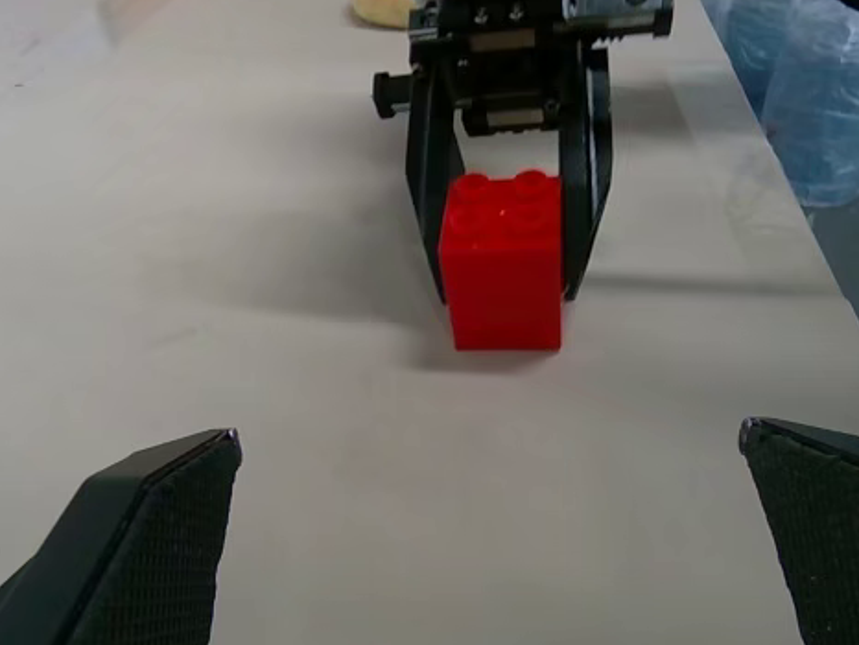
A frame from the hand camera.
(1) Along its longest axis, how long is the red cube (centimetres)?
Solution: Around 5 cm long.
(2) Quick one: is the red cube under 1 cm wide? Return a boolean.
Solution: false
